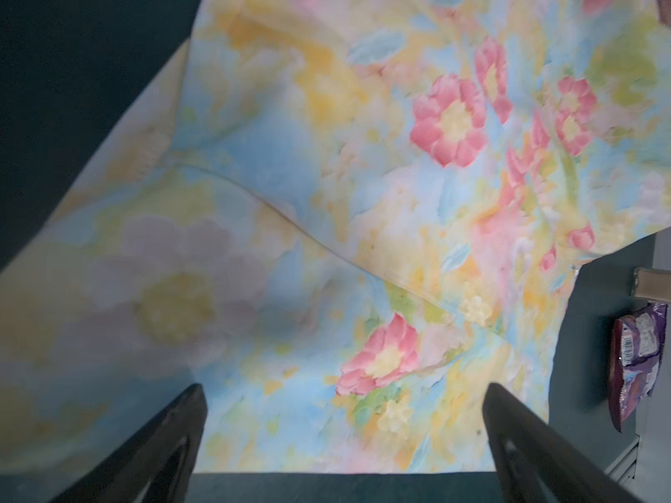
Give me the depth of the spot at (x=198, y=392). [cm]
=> 9.3cm.
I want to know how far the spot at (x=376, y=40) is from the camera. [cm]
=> Roughly 12.4cm from the viewpoint.
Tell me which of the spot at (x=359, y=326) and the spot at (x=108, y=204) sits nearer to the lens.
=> I'd say the spot at (x=108, y=204).
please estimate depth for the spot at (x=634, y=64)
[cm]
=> Close to 20.6cm.
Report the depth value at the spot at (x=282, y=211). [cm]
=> Looks like 11.4cm.
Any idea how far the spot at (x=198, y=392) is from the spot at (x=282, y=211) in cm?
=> I get 6.5cm.
